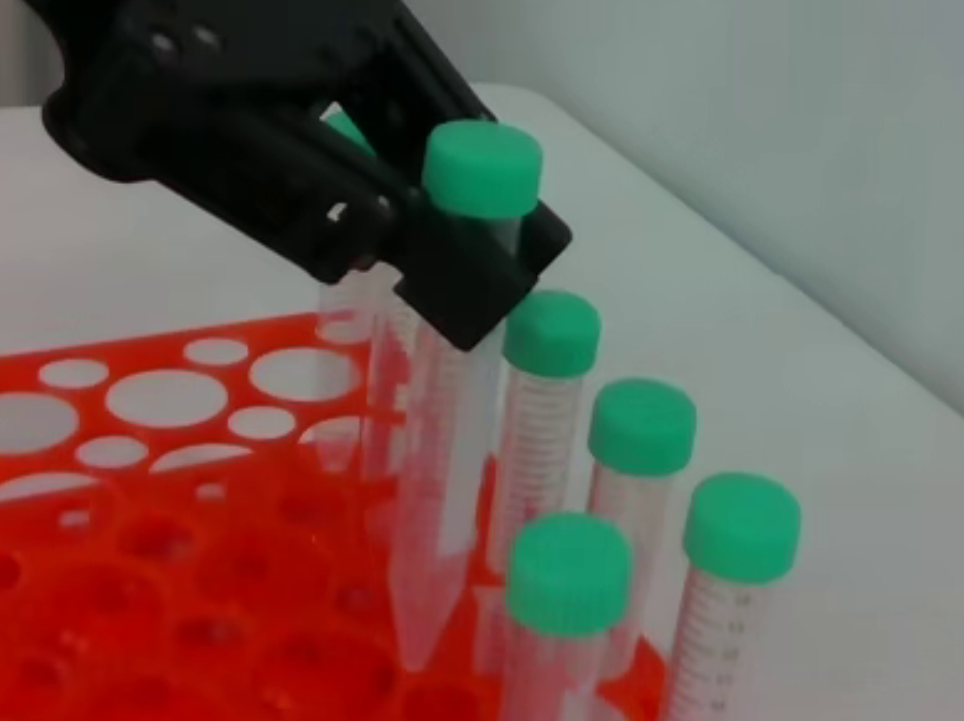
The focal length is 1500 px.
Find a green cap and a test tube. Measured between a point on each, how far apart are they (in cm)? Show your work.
Green cap: at (571, 558), depth ≈ 25.8 cm
Test tube: at (742, 533), depth ≈ 28.5 cm
Offset in the image plane ≈ 3.0 cm
Depth offset = 28.5 - 25.8 = 2.7 cm
Straight-line distance = √(offset in the image plane² + depth offset²) = √(3.0² + 2.7²) = 4.0 cm
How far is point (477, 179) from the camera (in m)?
0.27
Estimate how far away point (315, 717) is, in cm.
32.0
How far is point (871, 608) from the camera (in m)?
0.42
